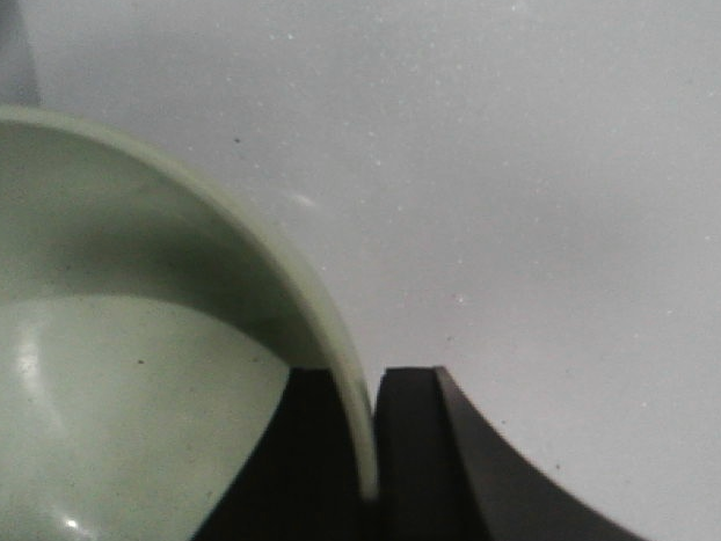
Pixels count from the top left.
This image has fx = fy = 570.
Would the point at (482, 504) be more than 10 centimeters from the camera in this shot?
No.
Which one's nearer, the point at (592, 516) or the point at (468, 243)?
The point at (592, 516).
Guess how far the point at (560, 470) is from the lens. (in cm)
About 17.5 centimeters.
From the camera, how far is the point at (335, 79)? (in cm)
About 17.6 centimeters.
